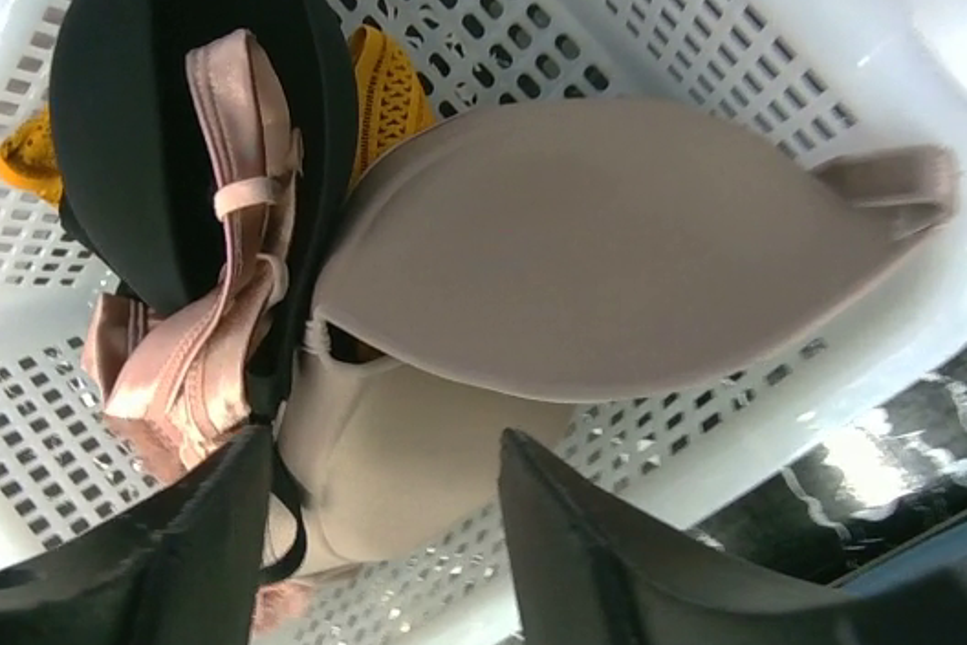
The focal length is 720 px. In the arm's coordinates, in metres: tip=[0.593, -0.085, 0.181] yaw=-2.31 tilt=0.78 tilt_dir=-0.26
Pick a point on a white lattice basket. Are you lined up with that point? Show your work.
White lattice basket: at (757, 17)
Spot straight below the gripper: (447, 399)
Offset right in the image ≈ 0.065 m
Offset up in the image ≈ 0.093 m
Image right, in the arm's axes = (cos(yaw), sin(yaw)) = (cos(-2.31), sin(-2.31)) = (-0.674, -0.739)
Image up, in the arm's axes = (-sin(yaw), cos(yaw)) = (0.739, -0.674)
Move = offset right · image right + offset up · image up = 0.065 · (-0.674, -0.739) + 0.093 · (0.739, -0.674) = (0.025, -0.111) m
Target = tip + move = (0.593, -0.085) + (0.025, -0.111) = (0.618, -0.196) m
Length of the move = √(0.025² + (-0.111)²) = 0.114 m
Lined up (within 0.02 m)? 0.114 ≥ 0.02, so no
